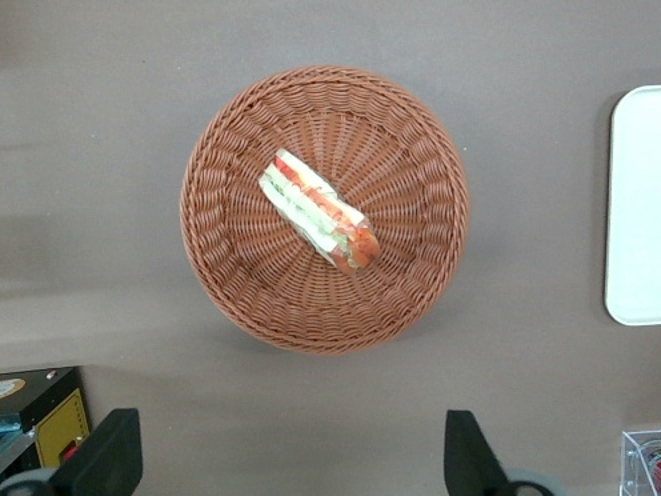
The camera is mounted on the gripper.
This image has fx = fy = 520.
Seen from the camera, the spot at pixel (421, 360) lies at a depth of 60.9 cm.
The actual distance between the spot at pixel (141, 358) and the spot at pixel (152, 392) is close to 4.5 cm.
The spot at pixel (152, 392) is at a depth of 62.2 cm.
Seen from the camera, the spot at pixel (463, 211) lies at a depth of 52.6 cm.
A straight line from the spot at pixel (617, 23) to the spot at pixel (428, 436) would be 50.8 cm long.
Between the spot at pixel (428, 436) and the spot at pixel (617, 23), the one that lies farther from the camera is the spot at pixel (428, 436).
